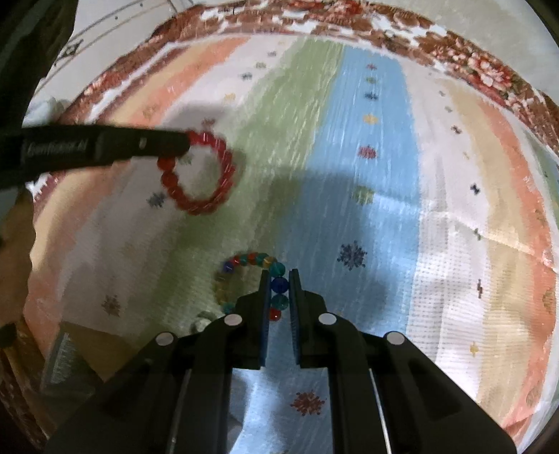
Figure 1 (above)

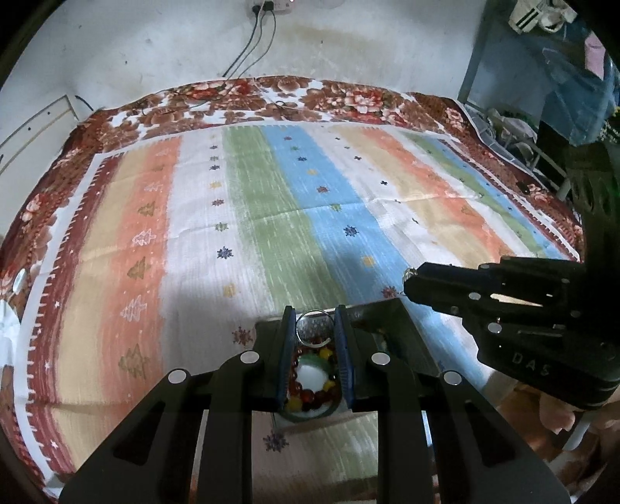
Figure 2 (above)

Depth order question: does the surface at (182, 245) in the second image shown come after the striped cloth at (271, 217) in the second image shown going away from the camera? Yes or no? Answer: no
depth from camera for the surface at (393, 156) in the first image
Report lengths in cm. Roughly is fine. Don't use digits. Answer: twenty centimetres
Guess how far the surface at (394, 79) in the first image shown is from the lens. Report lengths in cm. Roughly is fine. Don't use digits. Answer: twenty-eight centimetres
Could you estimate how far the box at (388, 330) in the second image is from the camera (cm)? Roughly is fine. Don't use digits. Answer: twenty-four centimetres
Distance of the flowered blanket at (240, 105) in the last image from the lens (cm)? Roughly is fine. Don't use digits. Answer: seventy centimetres
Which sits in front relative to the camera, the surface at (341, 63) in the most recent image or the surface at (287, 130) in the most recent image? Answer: the surface at (287, 130) in the most recent image
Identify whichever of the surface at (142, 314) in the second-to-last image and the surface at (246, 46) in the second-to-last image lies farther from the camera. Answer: the surface at (246, 46) in the second-to-last image
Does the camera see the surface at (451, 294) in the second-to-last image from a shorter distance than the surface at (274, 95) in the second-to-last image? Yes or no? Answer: yes
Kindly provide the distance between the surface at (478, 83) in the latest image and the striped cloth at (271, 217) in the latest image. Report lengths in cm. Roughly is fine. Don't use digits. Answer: one hundred sixty centimetres
